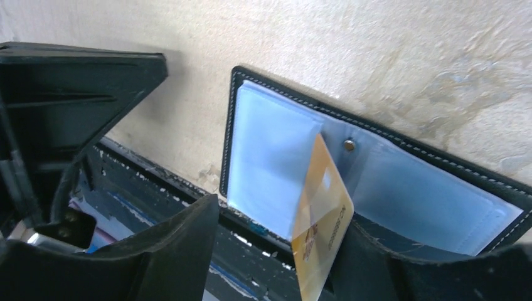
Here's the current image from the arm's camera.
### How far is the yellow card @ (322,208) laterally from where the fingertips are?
2.6 centimeters right, roughly.

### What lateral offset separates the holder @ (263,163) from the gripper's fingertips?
Maybe 0.3 centimeters left.

